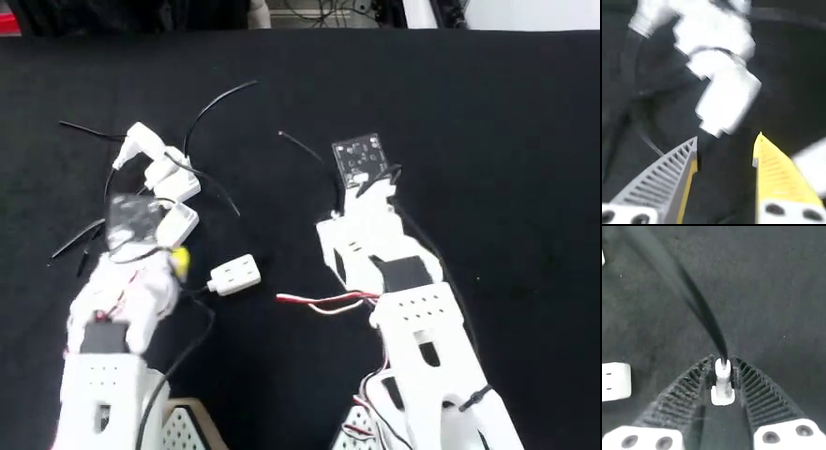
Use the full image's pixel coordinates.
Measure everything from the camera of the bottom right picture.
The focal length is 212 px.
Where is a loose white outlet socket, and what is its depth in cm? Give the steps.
Position in the image: (608, 382)
Opposite edges: (610, 363), (610, 400)
Size in pixels = 400 - 363 = 37 px
Real size ≈ 2.9 cm
Depth = focal length · real size / size in pixels = 212 · 2.9 / 37 = 16.6 cm
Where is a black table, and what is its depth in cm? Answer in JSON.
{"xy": [814, 295], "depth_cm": 20.7}
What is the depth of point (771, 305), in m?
0.204
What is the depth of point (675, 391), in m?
0.097
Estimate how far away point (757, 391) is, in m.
0.099
